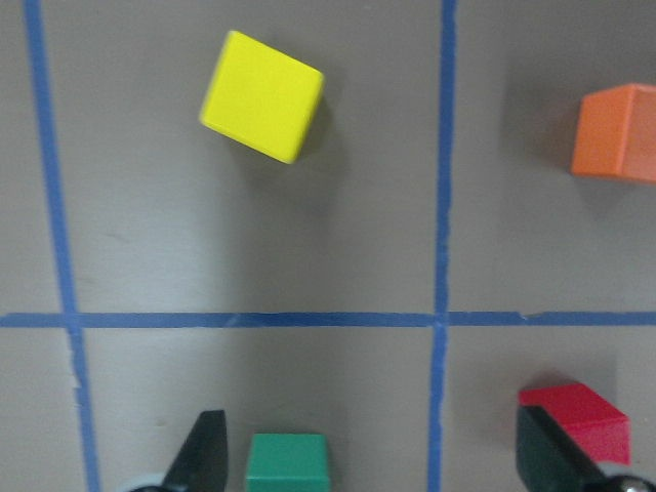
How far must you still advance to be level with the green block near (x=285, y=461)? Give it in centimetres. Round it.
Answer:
Close to 16cm.
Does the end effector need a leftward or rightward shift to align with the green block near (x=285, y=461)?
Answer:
Easy: left.
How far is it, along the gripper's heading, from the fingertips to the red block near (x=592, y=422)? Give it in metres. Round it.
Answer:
About 0.15m along the axis.
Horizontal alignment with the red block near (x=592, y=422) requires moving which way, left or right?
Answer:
Right, judging by the image.
